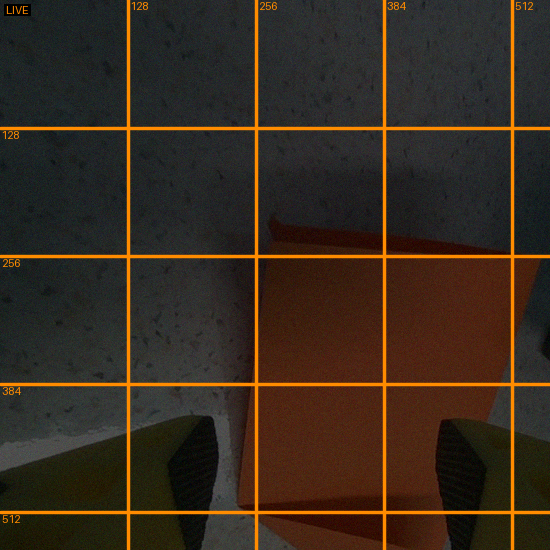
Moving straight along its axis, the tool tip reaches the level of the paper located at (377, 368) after 4.9 cm.
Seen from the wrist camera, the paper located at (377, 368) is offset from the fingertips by 1.6 cm to the right.
